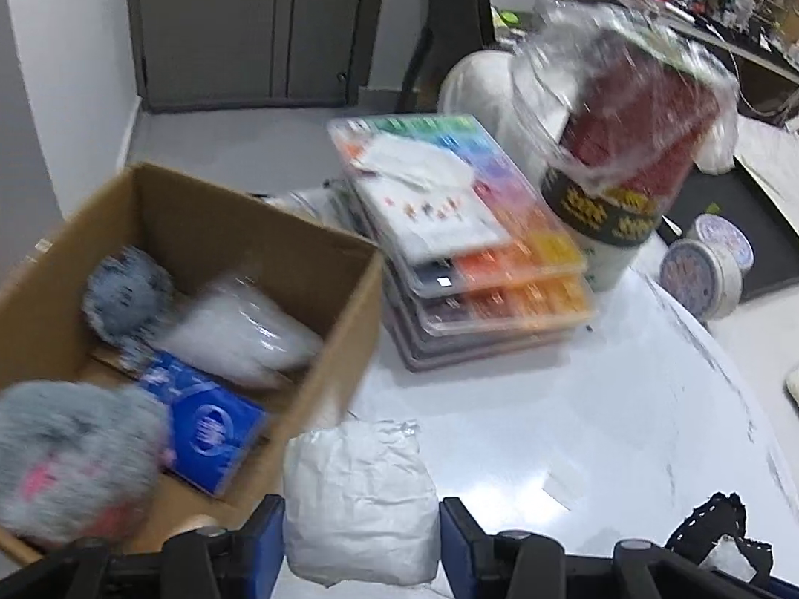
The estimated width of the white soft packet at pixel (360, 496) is 0.04 meters.
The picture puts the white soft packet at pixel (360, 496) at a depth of 0.14 meters.
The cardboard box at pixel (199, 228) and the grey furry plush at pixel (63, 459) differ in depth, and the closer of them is the grey furry plush.
